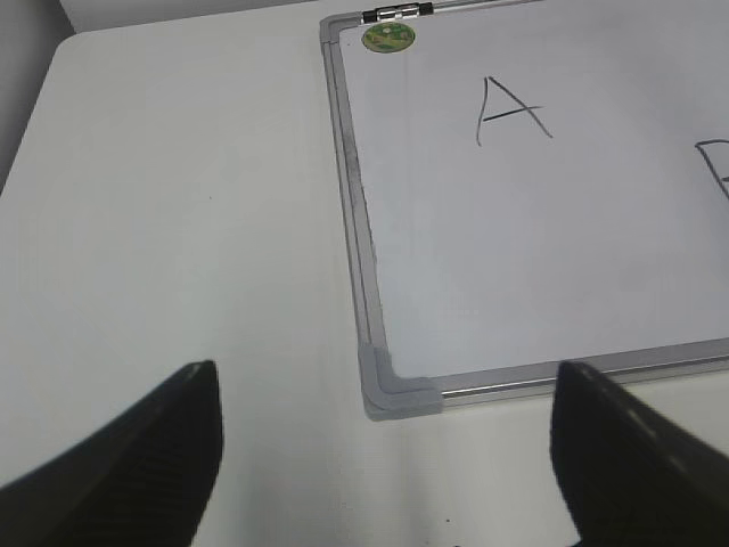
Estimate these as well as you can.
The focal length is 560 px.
The spot at (396, 270) lies at roughly 411 millimeters from the camera.
Seen from the camera, the spot at (548, 516) lies at a depth of 309 millimeters.
Of the two, the spot at (162, 198) and the spot at (477, 327), the one nearest the camera is the spot at (477, 327).
In the depth comparison of the spot at (391, 475) and the spot at (481, 210), the closer one is the spot at (391, 475).
In camera coordinates, the spot at (603, 138) has a depth of 476 millimeters.
The actual distance between the spot at (477, 327) and the spot at (162, 198) is close to 284 millimeters.
